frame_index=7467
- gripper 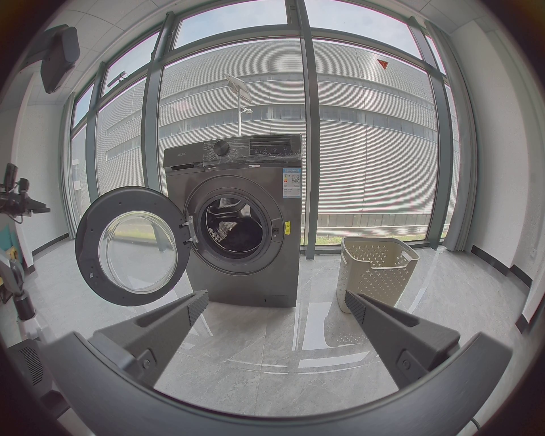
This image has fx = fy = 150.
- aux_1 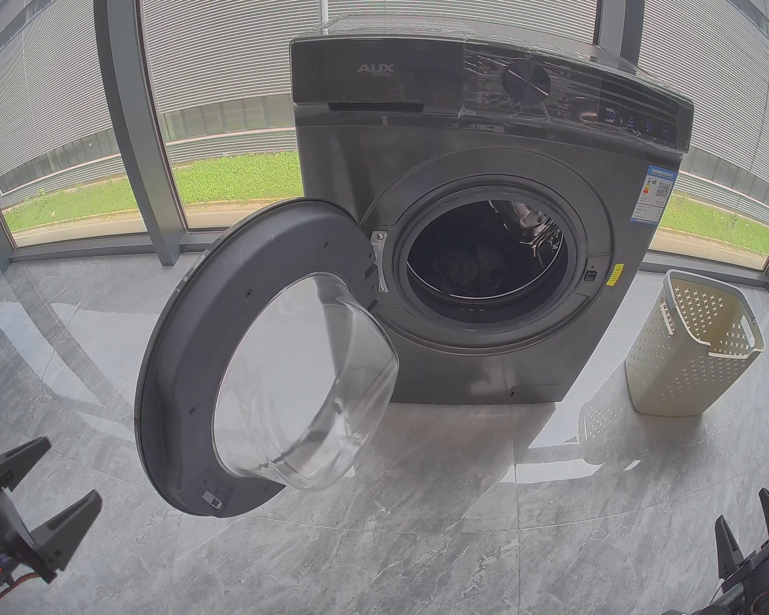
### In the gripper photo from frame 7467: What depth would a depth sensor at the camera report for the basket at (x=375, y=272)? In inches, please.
The distance between the lens and the basket at (x=375, y=272) is 21.6in.

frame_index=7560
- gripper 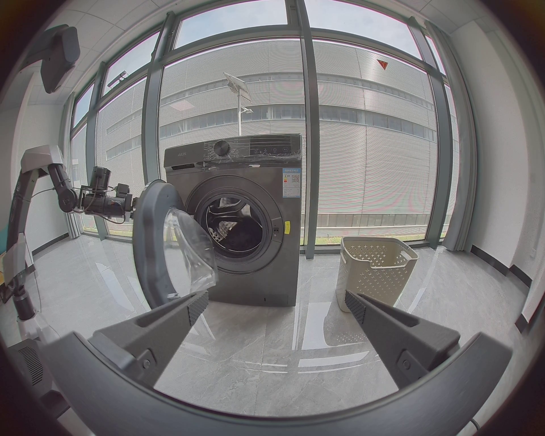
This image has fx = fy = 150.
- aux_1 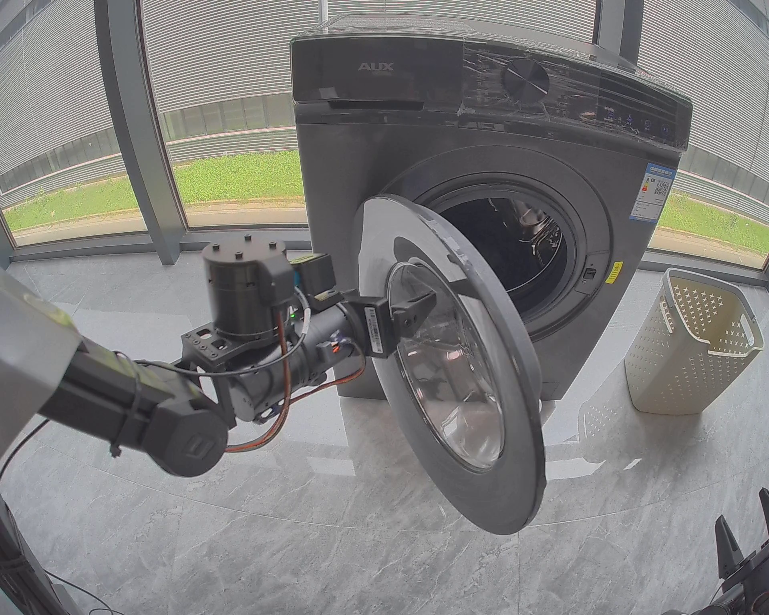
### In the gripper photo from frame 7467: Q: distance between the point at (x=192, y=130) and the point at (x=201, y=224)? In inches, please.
The direct distance between the point at (x=192, y=130) and the point at (x=201, y=224) works out to 40.1in.

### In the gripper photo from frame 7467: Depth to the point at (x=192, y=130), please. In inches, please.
The z-distance from the camera to the point at (x=192, y=130) is 43.4in.

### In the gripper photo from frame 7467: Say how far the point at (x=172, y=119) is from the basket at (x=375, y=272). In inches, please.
The straight-line distance between the point at (x=172, y=119) and the basket at (x=375, y=272) is 74.8in.

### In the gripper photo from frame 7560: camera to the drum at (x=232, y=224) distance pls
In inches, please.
The drum at (x=232, y=224) sits 25.4in from the camera.

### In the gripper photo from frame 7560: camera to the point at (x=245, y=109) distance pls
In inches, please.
As far as I can tell, the point at (x=245, y=109) is 40.3in from the camera.

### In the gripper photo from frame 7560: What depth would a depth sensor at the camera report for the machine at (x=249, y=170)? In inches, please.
From the lens, the machine at (x=249, y=170) is about 20.8in away.

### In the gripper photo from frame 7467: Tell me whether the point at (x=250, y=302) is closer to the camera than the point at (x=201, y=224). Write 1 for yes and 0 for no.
0

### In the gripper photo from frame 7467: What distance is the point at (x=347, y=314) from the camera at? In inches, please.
From where the picture was taken, the point at (x=347, y=314) is about 25.4in away.

